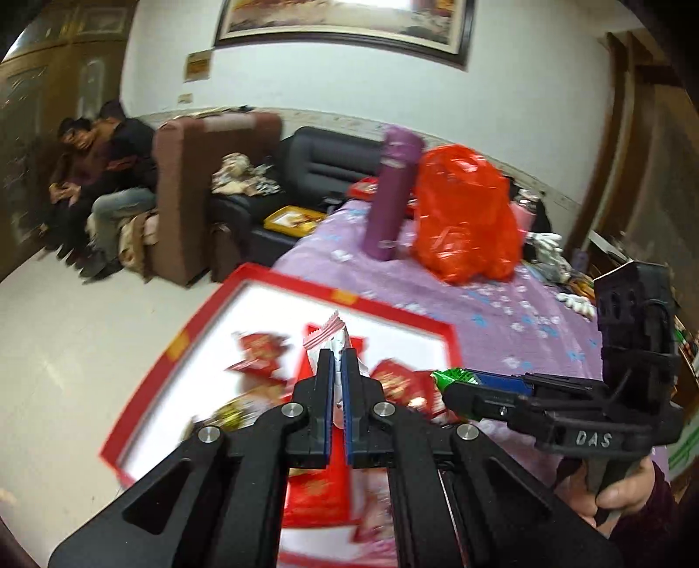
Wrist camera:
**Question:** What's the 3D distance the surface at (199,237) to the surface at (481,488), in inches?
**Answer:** 58.1 in

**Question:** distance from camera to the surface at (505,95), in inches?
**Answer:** 46.6 in

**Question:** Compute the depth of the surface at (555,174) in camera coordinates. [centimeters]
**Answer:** 133.8 cm

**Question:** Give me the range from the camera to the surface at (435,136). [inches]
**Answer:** 59.1 in

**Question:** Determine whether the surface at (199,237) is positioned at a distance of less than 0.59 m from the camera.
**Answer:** Nope

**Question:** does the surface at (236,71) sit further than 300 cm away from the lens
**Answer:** Nope

